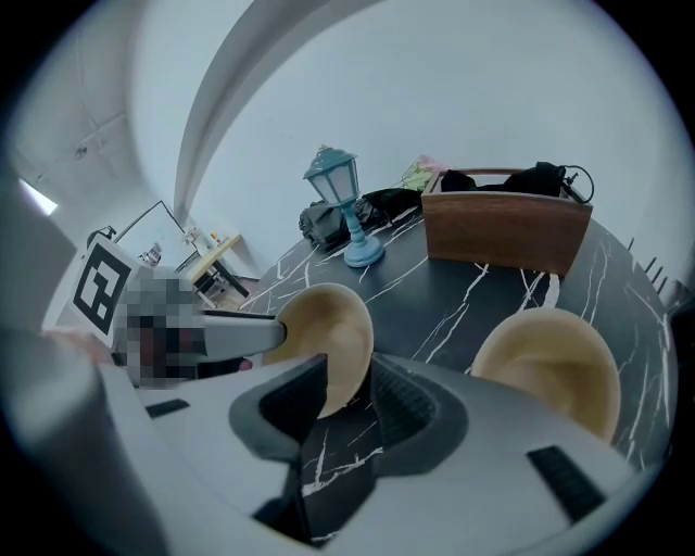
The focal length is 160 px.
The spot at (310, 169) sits 19.8 centimetres from the camera.
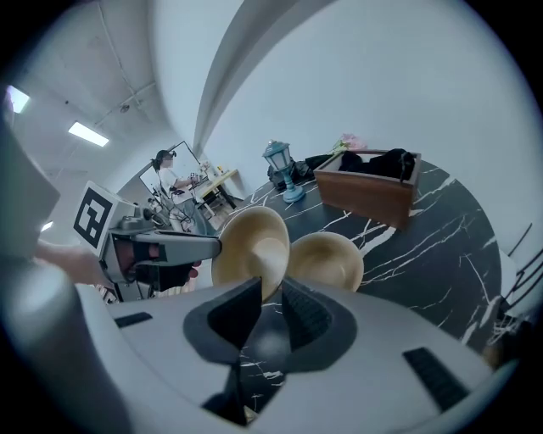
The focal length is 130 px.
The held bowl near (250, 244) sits 16.9 centimetres from the camera.
